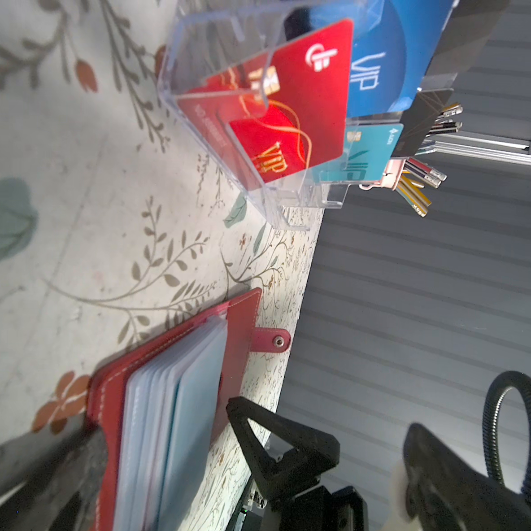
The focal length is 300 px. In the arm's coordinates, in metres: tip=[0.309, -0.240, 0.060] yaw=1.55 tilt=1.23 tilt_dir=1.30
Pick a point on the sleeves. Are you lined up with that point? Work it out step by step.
Sleeves: pixel (166, 420)
Going straight down, the gripper lands at: (152, 405)
Gap right in the picture ≈ 0.000 m
Gap up in the picture ≈ -0.009 m
Picture right, in the arm's axes = (cos(yaw), sin(yaw)) = (cos(1.55), sin(1.55)) = (0.021, 1.000)
Picture up, in the arm's axes = (-sin(yaw), cos(yaw)) = (-1.000, 0.021)
Move = gap right · picture right + gap up · picture up = 0.000 · (0.021, 1.000) + (-0.009) · (-1.000, 0.021) = (0.009, 0.000) m
Target = tip + move = (0.309, -0.240) + (0.009, 0.000) = (0.318, -0.240) m
Length of the move = √(0.009² + 0.000²) = 0.009 m
Lined up (within 0.02 m)? 0.009 < 0.02, so yes
